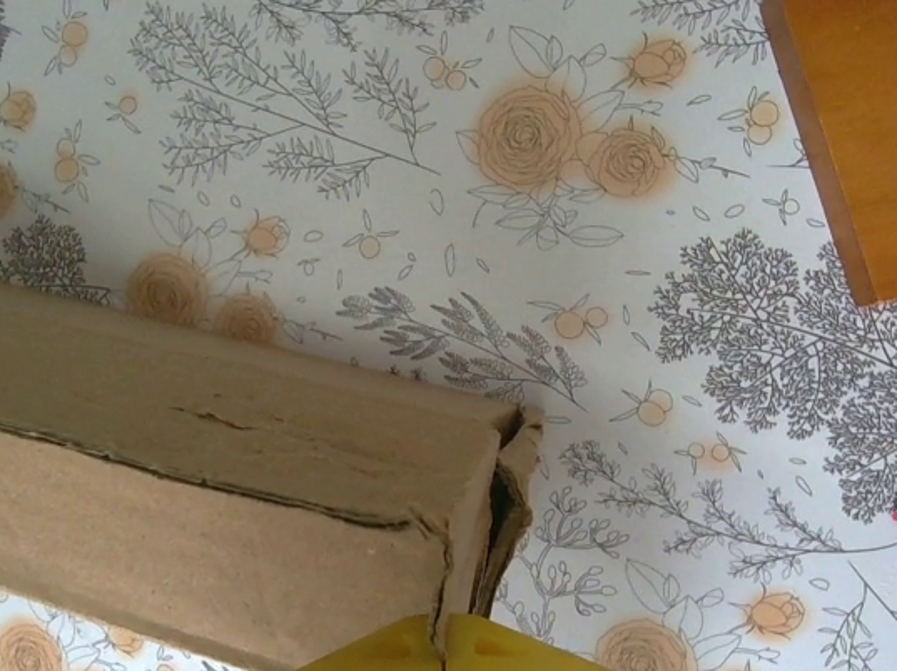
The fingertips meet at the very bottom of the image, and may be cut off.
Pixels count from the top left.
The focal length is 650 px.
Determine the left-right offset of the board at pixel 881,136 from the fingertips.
right: 155 millimeters
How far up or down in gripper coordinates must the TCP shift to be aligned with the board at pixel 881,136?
up: 60 millimeters
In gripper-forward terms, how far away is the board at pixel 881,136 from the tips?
170 millimeters
